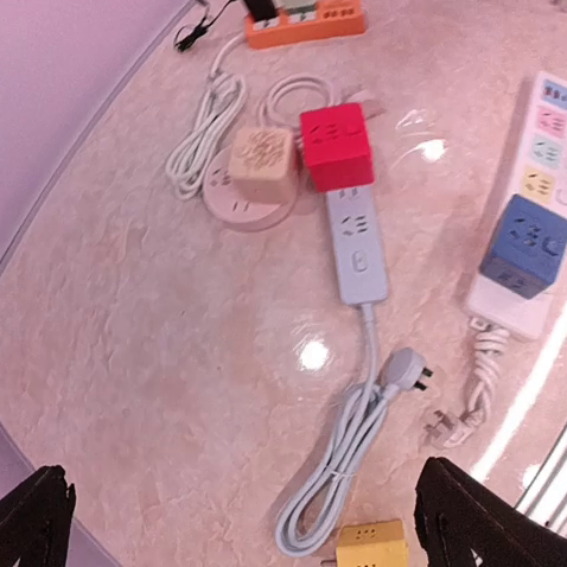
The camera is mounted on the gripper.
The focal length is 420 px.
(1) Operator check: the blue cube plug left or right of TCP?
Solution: right
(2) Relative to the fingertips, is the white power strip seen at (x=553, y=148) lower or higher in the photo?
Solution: higher
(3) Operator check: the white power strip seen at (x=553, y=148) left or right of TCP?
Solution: right
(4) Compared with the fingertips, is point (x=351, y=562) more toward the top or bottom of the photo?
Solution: bottom
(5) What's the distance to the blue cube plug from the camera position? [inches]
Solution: 11 inches
